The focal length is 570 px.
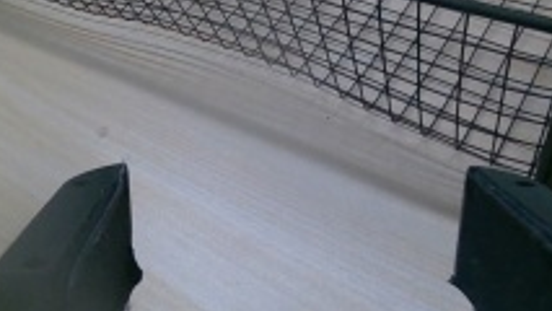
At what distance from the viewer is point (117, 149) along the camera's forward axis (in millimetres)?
256

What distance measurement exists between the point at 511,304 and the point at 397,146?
13.7 centimetres

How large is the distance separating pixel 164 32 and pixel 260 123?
0.09 m

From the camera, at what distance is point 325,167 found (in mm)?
224

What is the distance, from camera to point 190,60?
276 millimetres

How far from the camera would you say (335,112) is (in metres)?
0.24

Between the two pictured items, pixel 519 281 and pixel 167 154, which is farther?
pixel 167 154

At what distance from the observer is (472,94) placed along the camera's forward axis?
22.5cm

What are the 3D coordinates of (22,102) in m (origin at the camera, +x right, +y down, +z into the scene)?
(-0.135, -0.028, 0.292)

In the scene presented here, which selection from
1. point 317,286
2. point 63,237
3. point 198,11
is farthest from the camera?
point 198,11

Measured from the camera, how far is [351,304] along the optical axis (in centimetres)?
19.1

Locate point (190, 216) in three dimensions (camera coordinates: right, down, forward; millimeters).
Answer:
(-35, 25, 226)

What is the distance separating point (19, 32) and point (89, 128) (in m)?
0.10

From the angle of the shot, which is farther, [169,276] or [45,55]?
[45,55]

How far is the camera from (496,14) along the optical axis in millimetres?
141

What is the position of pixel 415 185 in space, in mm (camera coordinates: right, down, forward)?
(51, 11, 210)

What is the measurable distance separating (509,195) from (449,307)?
106mm

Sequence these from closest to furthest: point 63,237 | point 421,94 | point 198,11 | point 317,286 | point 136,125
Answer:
point 63,237
point 317,286
point 421,94
point 136,125
point 198,11

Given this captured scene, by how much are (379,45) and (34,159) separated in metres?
0.17

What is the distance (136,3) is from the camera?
12.32 inches

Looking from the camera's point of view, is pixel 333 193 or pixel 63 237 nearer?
pixel 63 237

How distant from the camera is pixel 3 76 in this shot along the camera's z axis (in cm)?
30.8

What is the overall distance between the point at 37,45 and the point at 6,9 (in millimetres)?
52
